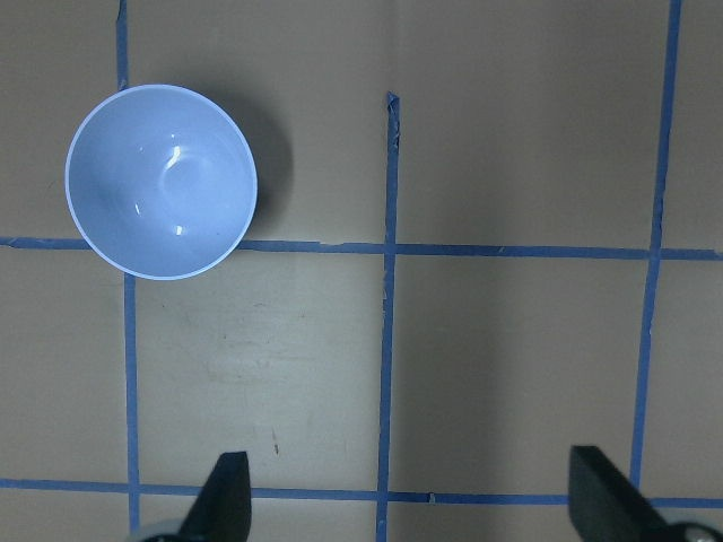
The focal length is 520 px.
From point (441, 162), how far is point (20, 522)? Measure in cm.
53.7 centimetres
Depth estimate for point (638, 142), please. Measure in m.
0.473 metres
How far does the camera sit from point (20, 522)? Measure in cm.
51.3 centimetres
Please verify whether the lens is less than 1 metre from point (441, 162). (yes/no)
yes
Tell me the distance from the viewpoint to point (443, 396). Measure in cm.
49.8 centimetres
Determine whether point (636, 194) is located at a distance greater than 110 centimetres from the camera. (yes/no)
no
